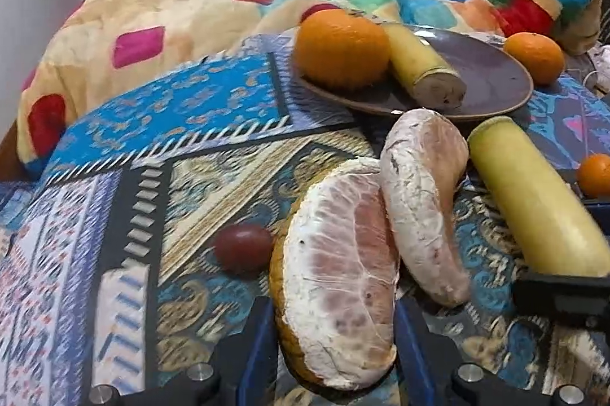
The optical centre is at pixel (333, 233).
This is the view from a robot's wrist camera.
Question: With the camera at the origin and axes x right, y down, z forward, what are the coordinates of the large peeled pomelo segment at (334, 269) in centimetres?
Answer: [-0.1, 1.7, 11.7]

